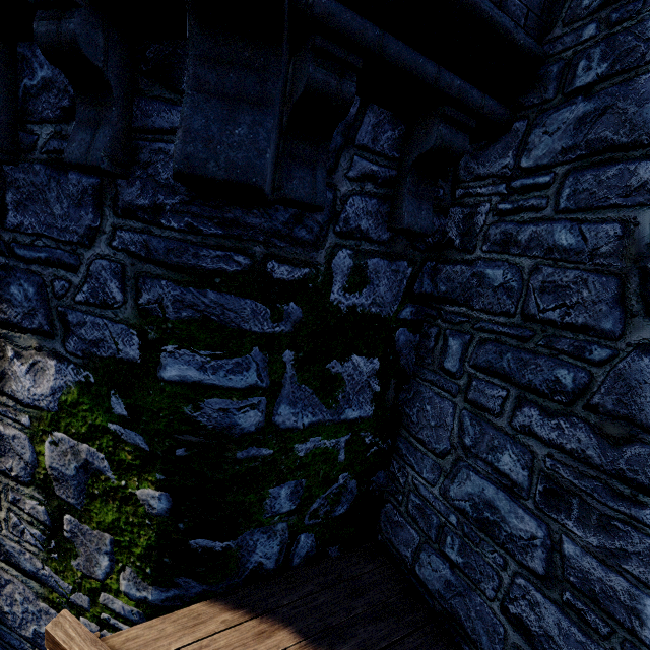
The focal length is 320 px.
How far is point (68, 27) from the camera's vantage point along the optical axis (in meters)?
1.73

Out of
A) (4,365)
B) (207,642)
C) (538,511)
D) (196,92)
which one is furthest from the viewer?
(4,365)

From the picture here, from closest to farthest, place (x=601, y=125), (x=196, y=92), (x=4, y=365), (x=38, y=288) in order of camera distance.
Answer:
(x=196, y=92) → (x=601, y=125) → (x=38, y=288) → (x=4, y=365)

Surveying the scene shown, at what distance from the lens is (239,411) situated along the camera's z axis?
2477 mm

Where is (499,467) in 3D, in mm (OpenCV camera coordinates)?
(1303, 1068, 2432)

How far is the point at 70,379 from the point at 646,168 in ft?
13.6

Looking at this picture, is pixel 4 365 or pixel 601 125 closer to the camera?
pixel 601 125

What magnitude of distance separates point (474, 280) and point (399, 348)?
35.1 inches

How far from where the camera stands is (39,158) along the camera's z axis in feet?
7.89

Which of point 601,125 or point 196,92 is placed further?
point 601,125

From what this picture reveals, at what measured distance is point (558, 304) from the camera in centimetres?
214

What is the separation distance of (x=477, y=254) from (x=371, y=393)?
1.53 metres

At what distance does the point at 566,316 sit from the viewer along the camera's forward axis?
2094mm

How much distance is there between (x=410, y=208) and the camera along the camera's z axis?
2531 mm

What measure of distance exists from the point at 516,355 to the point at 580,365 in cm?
40

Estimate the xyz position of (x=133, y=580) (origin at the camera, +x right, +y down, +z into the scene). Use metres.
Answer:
(-1.64, 2.19, 2.79)

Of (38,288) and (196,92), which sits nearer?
(196,92)

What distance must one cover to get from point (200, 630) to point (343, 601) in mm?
1167

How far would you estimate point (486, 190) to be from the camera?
262cm

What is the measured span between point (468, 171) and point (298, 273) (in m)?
1.75

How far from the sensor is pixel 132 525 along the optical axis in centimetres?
269

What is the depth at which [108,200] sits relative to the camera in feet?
7.48

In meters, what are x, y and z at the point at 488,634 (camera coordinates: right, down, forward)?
(1.23, 2.33, 2.45)
